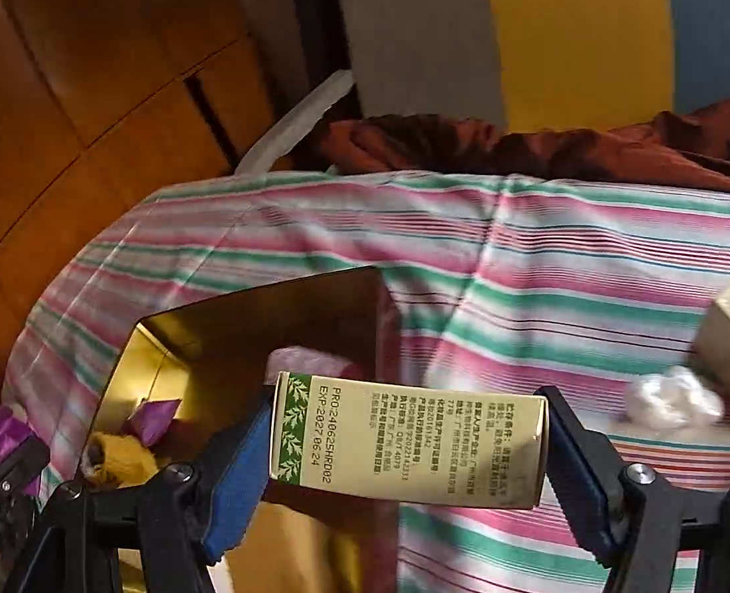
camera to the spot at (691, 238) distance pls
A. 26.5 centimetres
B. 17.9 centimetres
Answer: A
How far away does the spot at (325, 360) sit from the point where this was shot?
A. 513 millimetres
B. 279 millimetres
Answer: B
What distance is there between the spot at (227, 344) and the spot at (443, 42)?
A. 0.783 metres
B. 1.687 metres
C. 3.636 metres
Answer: A
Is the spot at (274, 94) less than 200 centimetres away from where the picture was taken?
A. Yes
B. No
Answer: A
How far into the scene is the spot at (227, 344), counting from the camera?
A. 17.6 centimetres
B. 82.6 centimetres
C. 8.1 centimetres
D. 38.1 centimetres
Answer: D
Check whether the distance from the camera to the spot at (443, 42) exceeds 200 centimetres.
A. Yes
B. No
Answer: B
